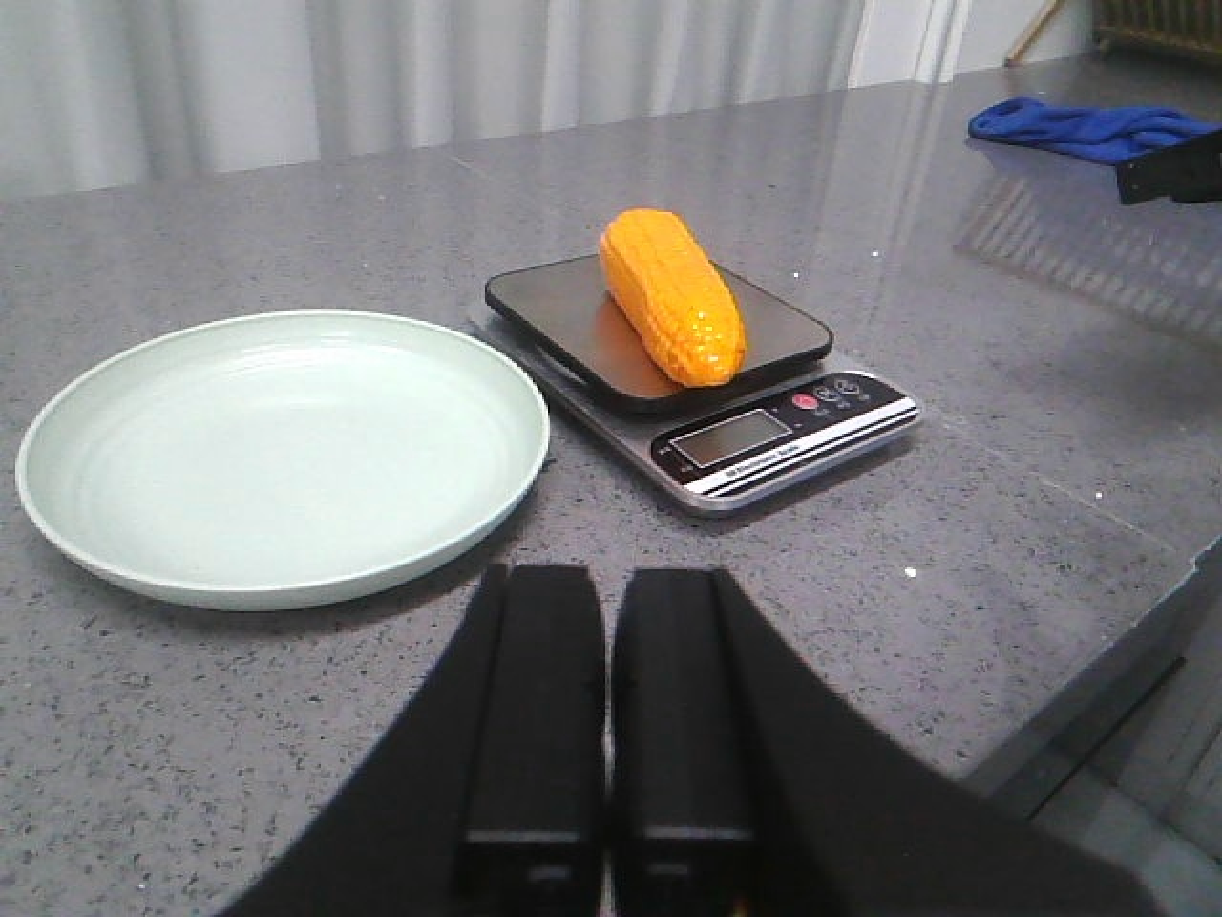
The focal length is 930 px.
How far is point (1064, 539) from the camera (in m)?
0.40
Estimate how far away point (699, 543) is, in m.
0.37
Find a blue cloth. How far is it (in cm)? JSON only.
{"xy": [1089, 128], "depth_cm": 94.8}
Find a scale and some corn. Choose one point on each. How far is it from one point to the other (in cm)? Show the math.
Scale: pixel (764, 436), depth ≈ 41.1 cm
Corn: pixel (669, 295), depth ≈ 41.6 cm
Offset in the image plane ≈ 7.5 cm
Depth offset = 41.6 - 41.1 = 0.5 cm
Straight-line distance = √(offset in the image plane² + depth offset²) = √(7.5² + 0.5²) = 7.5 cm
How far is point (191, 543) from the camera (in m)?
0.35
